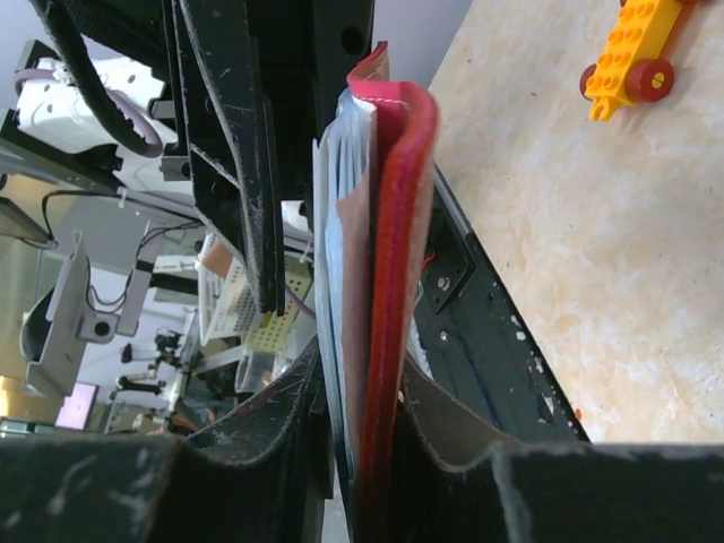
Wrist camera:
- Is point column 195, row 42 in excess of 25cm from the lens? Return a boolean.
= False
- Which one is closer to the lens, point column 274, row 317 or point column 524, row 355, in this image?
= point column 524, row 355
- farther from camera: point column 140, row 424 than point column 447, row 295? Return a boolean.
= True
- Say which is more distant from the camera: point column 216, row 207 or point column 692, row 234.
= point column 692, row 234
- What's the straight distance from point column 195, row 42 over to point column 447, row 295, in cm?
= 38.3
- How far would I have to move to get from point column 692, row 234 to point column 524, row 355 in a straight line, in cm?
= 14.6
